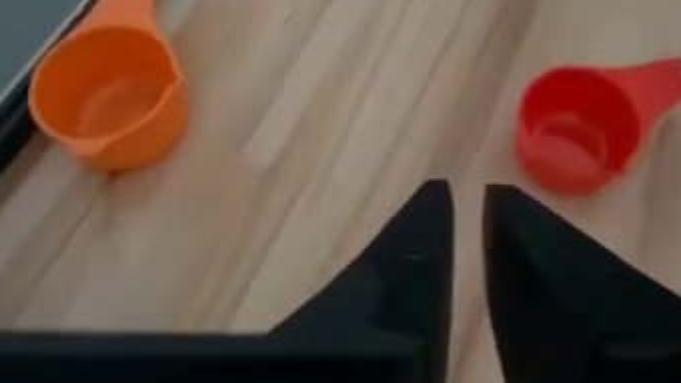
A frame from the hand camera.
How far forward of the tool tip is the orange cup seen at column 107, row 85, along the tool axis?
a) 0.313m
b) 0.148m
a)

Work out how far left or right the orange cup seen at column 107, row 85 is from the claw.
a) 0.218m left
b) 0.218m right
a)

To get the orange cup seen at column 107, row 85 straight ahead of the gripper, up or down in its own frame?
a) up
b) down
b)

